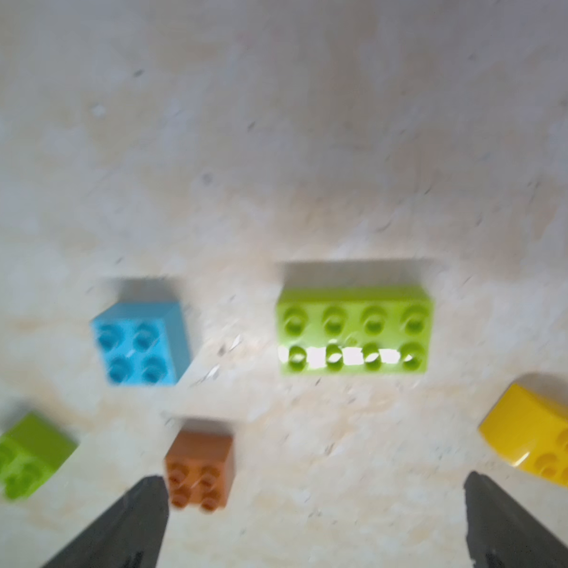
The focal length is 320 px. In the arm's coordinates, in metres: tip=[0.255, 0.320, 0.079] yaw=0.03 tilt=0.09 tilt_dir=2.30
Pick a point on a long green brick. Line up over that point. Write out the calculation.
Long green brick: pixel (346, 330)
Going straight down, the gripper lands at: (325, 376)
Offset right in the picture ≈ 0.008 m
Offset up in the picture ≈ 0.022 m
Picture right, in the arm's axes = (cos(yaw), sin(yaw)) = (cos(0.03), sin(0.03)) = (1.000, 0.030)
Picture up, in the arm's axes = (-sin(yaw), cos(yaw)) = (-0.030, 1.000)
Move = offset right × picture right + offset up × picture up = 0.008 × (1.000, 0.030) + 0.022 × (-0.030, 1.000) = (0.007, 0.022) m
Goal = tip + move = (0.255, 0.320) + (0.007, 0.022) = (0.262, 0.342) m
Distance to move = √(0.007² + 0.022²) = 0.023 m
Lined up before moving (within 0.02 m)? 0.023 ≥ 0.02, so no
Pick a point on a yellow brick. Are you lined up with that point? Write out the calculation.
Yellow brick: pixel (551, 440)
Going straight down, the gripper lands at: (325, 376)
Offset right in the picture ≈ 0.106 m
Offset up in the picture ≈ -0.031 m
Picture right, in the arm's axes = (cos(yaw), sin(yaw)) = (cos(0.03), sin(0.03)) = (1.000, 0.030)
Picture up, in the arm's axes = (-sin(yaw), cos(yaw)) = (-0.030, 1.000)
Move = offset right × picture right + offset up × picture up = 0.106 × (1.000, 0.030) + (-0.031) × (-0.030, 1.000) = (0.107, -0.028) m
Goal = tip + move = (0.255, 0.320) + (0.107, -0.028) = (0.362, 0.292) m
Distance to move = √(0.107² + (-0.028)²) = 0.111 m
Lined up (within 0.02 m)? 0.111 ≥ 0.02, so no
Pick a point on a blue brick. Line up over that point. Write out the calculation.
Blue brick: pixel (141, 336)
Going straight down, the gripper lands at: (325, 376)
Offset right in the picture ≈ -0.081 m
Offset up in the picture ≈ 0.015 m
Picture right, in the arm's axes = (cos(yaw), sin(yaw)) = (cos(0.03), sin(0.03)) = (1.000, 0.030)
Picture up, in the arm's axes = (-sin(yaw), cos(yaw)) = (-0.030, 1.000)
Move = offset right × picture right + offset up × picture up = -0.081 × (1.000, 0.030) + 0.015 × (-0.030, 1.000) = (-0.081, 0.013) m
Goal = tip + move = (0.255, 0.320) + (-0.081, 0.013) = (0.174, 0.333) m
Distance to move = √((-0.081)² + 0.013²) = 0.082 m
Lined up before moving (within 0.02 m)? 0.082 ≥ 0.02, so no
